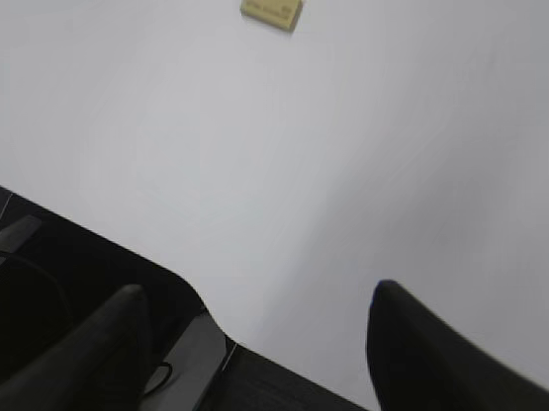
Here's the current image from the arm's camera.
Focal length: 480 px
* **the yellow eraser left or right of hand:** right
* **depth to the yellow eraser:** 286mm
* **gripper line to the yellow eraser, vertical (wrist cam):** up 64mm
